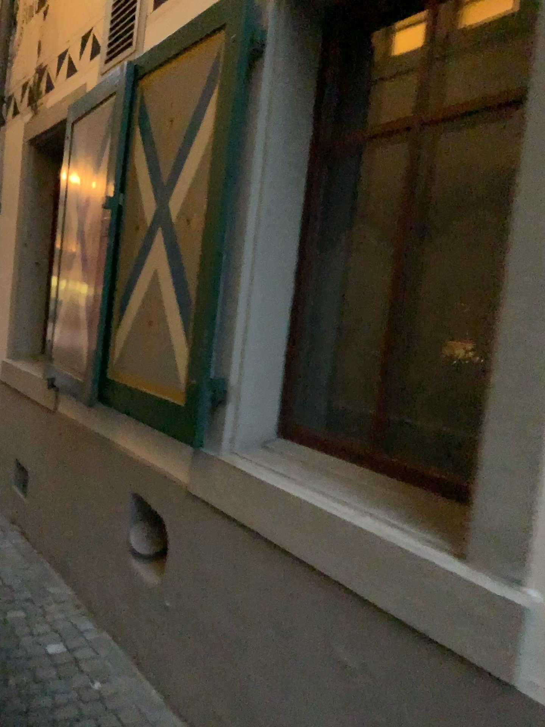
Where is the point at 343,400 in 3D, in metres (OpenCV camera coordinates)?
(0.23, 0.14, 1.89)

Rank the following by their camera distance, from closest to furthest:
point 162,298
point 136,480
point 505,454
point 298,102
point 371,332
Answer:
point 505,454 < point 371,332 < point 298,102 < point 162,298 < point 136,480

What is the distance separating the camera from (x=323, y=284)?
85.3 inches

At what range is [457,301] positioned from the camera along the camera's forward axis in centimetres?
158

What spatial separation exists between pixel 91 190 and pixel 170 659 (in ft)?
7.34

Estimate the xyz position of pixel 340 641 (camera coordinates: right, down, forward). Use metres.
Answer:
(0.17, 0.69, 1.46)

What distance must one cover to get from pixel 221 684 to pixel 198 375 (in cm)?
96

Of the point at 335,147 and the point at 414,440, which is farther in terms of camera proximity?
the point at 335,147

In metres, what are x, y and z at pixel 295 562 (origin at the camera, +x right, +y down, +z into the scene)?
(0.06, 0.55, 1.62)

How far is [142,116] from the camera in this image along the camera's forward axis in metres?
2.52

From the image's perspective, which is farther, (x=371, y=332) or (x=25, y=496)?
(x=25, y=496)

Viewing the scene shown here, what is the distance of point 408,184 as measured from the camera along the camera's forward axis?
175 centimetres

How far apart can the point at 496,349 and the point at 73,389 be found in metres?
2.33

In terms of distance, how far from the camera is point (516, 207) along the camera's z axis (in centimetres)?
117

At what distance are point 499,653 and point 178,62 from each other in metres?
2.19

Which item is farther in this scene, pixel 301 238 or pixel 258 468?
pixel 301 238

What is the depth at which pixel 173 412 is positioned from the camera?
2.15 metres

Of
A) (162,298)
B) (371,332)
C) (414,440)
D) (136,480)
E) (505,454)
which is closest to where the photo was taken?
(505,454)

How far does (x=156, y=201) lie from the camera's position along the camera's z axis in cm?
234

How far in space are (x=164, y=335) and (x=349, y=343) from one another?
728 millimetres

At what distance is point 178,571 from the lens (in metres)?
2.13

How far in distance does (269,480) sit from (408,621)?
1.87 feet

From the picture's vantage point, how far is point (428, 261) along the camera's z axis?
1.67 m
